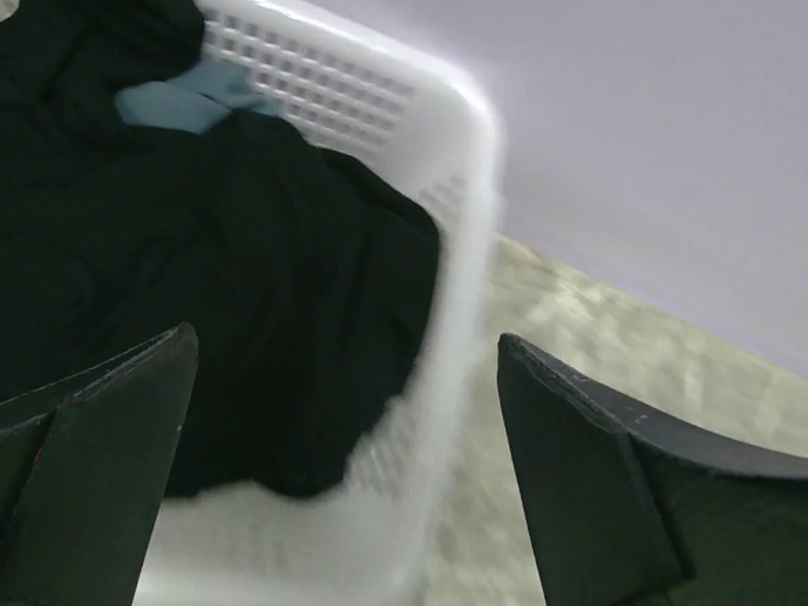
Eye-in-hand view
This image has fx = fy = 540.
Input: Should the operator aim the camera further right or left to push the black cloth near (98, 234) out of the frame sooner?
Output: right
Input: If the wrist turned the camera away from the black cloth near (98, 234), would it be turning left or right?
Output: right
